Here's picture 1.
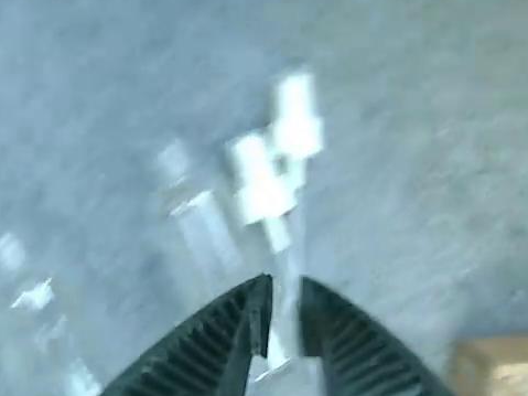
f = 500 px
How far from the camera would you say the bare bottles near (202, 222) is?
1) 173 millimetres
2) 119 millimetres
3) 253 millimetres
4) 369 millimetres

3

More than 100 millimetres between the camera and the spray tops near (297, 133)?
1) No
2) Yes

2

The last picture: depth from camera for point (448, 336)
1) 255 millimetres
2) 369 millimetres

1

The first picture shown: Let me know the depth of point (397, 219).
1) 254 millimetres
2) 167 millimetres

1

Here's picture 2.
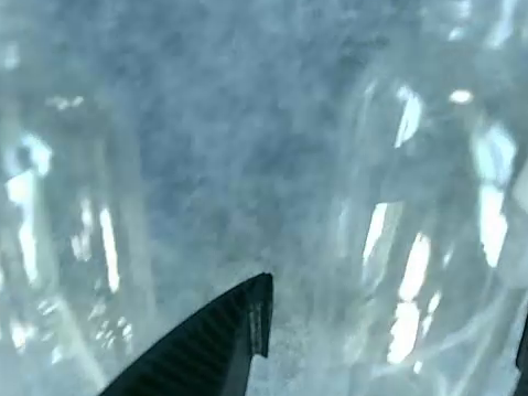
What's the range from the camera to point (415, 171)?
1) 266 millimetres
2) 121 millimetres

2

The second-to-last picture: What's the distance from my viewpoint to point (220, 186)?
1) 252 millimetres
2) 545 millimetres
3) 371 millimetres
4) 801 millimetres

1

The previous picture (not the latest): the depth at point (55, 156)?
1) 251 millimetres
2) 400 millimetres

1

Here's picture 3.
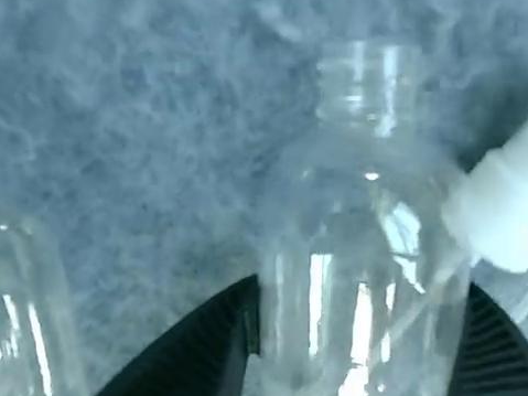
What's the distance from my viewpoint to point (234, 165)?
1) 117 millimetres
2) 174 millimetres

1

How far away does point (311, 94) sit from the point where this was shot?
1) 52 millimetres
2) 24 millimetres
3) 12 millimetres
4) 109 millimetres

4

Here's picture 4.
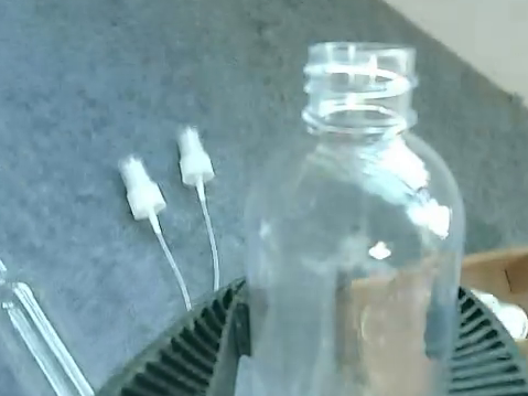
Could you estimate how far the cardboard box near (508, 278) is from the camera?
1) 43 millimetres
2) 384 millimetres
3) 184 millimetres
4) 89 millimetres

2

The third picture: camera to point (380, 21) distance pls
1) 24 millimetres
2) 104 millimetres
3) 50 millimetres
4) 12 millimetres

2

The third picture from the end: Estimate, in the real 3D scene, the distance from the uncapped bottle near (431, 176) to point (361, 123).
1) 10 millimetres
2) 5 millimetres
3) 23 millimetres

3

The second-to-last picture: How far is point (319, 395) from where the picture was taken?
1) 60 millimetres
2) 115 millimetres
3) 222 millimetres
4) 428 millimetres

2

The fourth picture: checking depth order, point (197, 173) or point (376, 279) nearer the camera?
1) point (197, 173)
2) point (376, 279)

2

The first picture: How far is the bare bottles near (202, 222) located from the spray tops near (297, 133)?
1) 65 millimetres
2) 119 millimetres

1

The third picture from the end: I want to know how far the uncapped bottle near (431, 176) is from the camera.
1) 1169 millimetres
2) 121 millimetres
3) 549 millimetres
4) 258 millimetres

2

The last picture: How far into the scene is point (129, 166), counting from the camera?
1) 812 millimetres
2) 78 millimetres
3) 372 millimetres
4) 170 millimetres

3

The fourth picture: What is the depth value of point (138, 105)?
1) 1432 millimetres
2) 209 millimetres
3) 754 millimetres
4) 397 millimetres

4

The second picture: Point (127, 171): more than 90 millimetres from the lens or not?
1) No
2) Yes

2

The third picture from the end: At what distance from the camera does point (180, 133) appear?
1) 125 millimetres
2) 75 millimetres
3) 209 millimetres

1

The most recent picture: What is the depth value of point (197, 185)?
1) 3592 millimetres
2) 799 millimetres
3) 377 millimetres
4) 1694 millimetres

3

